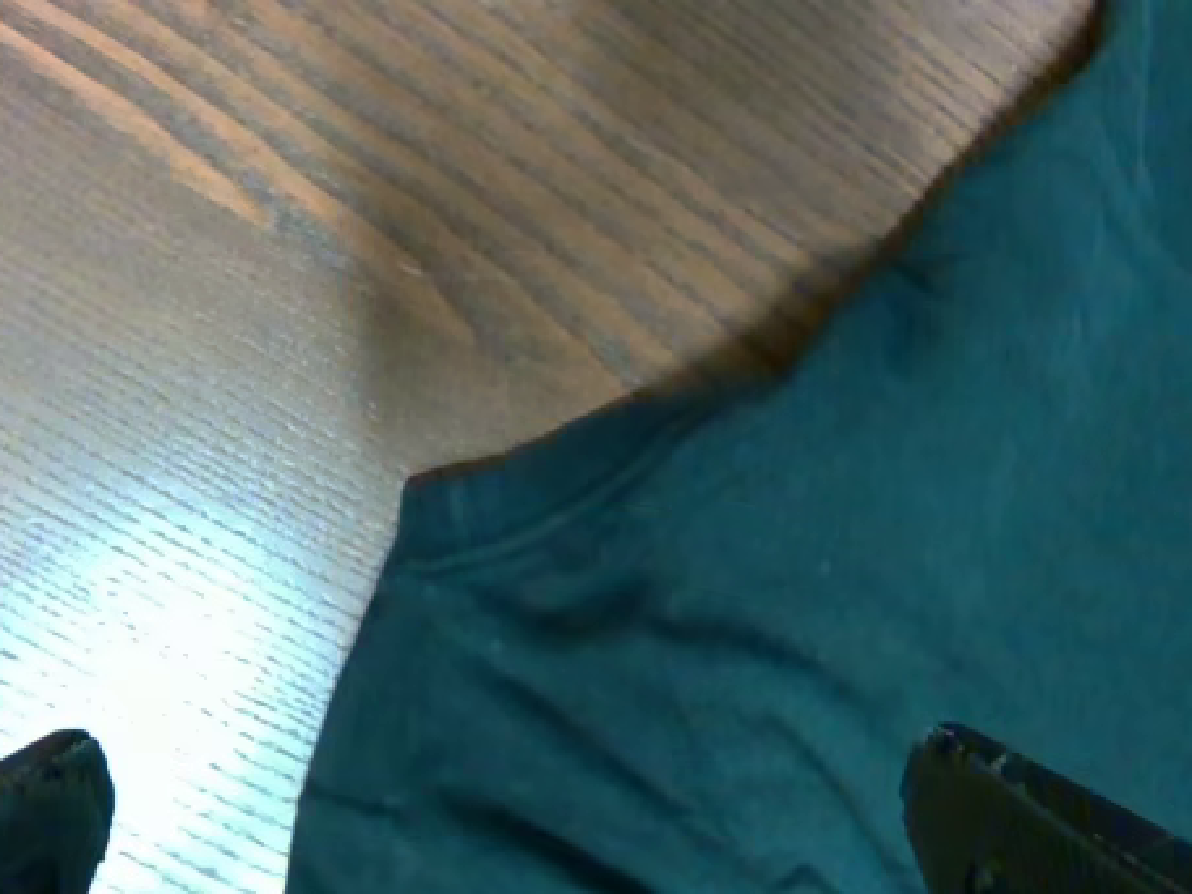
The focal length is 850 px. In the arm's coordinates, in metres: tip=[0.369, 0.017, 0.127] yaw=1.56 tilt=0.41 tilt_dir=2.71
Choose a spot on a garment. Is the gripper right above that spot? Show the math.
Garment: at (989, 531)
Spot straight below the gripper: (419, 553)
Offset right in the picture ~ 0.171 m
Offset up in the picture ~ 0.004 m
Picture right, in the arm's axes = (cos(yaw), sin(yaw)) = (cos(1.56), sin(1.56)) = (0.011, 1.000)
Picture up, in the arm's axes = (-sin(yaw), cos(yaw)) = (-1.000, 0.011)
Move = offset right * picture right + offset up * picture up = 0.171 * (0.011, 1.000) + 0.004 * (-1.000, 0.011) = (-0.002, 0.171) m
Target = tip + move = (0.369, 0.017) + (-0.002, 0.171) = (0.367, 0.188) m
Length of the move = sqrt((-0.002)**2 + 0.171**2) = 0.171 m
Lined up (within 0.02 m)? 0.171 >= 0.02, so no
